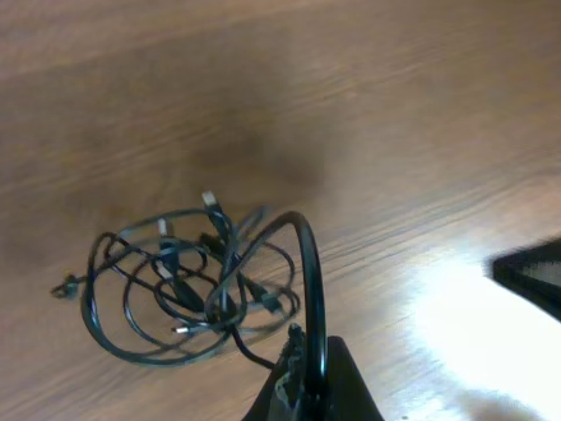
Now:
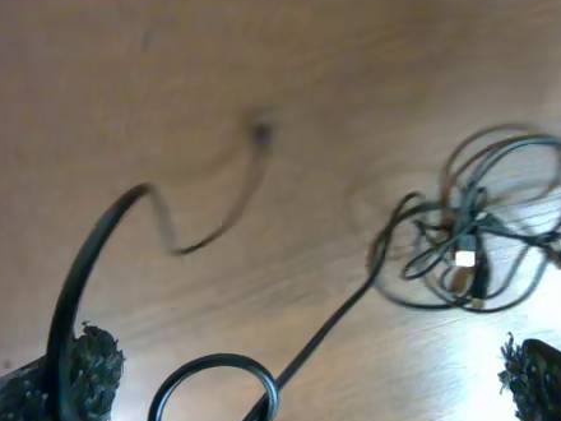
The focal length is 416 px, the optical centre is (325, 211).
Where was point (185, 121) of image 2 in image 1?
[23, 217]
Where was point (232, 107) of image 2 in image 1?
[69, 200]
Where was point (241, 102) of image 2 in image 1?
[78, 195]
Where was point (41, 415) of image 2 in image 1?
on the gripper
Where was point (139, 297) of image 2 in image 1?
out of view
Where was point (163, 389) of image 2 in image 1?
out of view
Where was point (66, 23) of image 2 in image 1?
out of view
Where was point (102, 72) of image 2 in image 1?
out of view
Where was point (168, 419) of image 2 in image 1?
out of view
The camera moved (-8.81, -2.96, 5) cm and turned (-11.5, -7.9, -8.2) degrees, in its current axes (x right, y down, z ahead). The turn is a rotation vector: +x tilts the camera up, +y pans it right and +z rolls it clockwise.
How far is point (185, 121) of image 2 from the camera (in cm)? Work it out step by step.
Same point in image 1: (23, 217)
Lens distortion: small
Without the rotation = (23, 217) rotated by (11.5, 7.9, 8.2) degrees = (104, 99)
Disparity in x = 104 − 185 = -81 px
Pixels from centre = 104 − 325 = -221 px
Depth = (focal length × move right − pixels from centre × move ahead) / disparity = (416 × (-8.81) − (-221) × 5) / (-81) = (-3664.96 − (-1105)) / (-81) = -2559.96 / (-81) = 31.6 cm
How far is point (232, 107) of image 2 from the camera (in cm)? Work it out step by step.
Same point in image 1: (69, 200)
Lens distortion: small
Without the rotation = (69, 200) rotated by (11.5, 7.9, 8.2) degrees = (145, 87)
Disparity in x = 145 − 232 = -87 px
Pixels from centre = 145 − 325 = -180 px
Depth = (focal length × move right − pixels from centre × move ahead) / disparity = (416 × (-8.81) − (-180) × 5) / (-87) = (-3664.96 − (-900)) / (-87) = -2764.96 / (-87) = 31.8 cm
